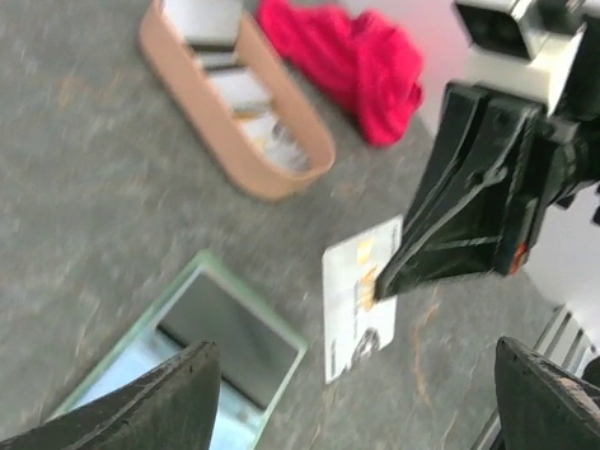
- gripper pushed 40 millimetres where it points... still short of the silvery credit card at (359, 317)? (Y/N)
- Y
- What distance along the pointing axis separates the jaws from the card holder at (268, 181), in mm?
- 254 millimetres
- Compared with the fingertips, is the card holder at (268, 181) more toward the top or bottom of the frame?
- top
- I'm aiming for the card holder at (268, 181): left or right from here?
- left
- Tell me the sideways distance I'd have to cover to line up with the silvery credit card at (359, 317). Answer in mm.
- right 1 millimetre
